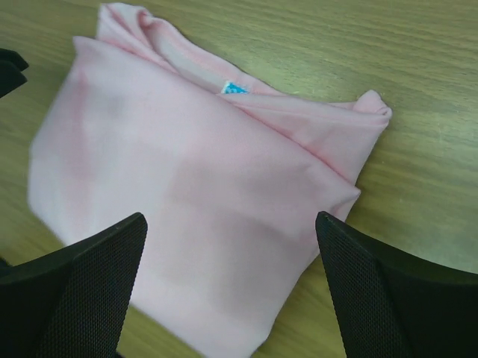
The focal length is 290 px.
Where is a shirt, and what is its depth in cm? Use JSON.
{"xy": [195, 187], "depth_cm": 20.8}
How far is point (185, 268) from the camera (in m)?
0.213
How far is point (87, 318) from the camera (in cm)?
9.3
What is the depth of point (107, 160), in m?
0.241
